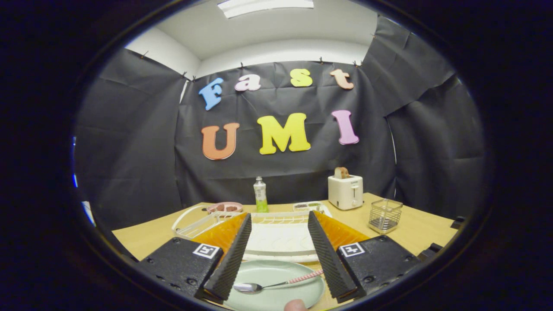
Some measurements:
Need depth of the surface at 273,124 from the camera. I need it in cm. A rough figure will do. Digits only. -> 95
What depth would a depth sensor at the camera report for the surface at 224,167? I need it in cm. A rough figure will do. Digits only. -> 91
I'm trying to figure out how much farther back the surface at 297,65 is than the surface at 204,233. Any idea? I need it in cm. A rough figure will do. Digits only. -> 94
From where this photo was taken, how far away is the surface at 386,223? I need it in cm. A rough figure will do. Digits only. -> 26
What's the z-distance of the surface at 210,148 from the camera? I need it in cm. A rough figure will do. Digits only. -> 93
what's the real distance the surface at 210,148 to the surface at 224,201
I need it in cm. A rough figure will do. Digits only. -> 45
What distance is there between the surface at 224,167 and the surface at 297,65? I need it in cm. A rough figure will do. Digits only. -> 123
